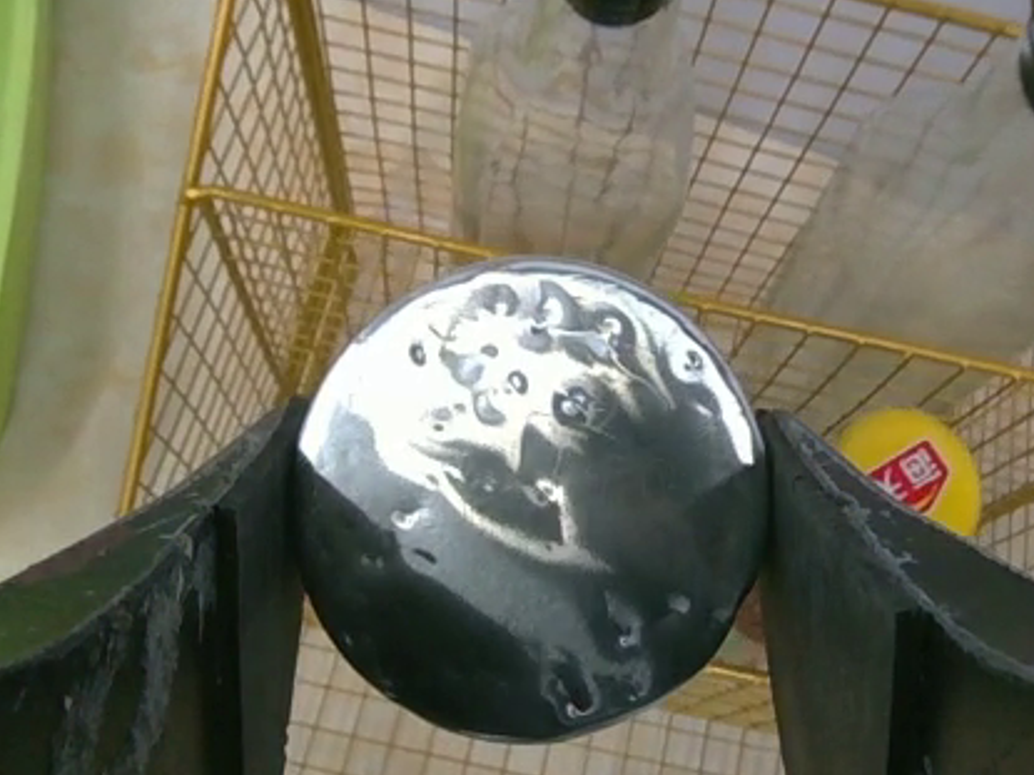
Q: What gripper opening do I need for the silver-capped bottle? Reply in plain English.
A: I'd estimate 5.5 cm.
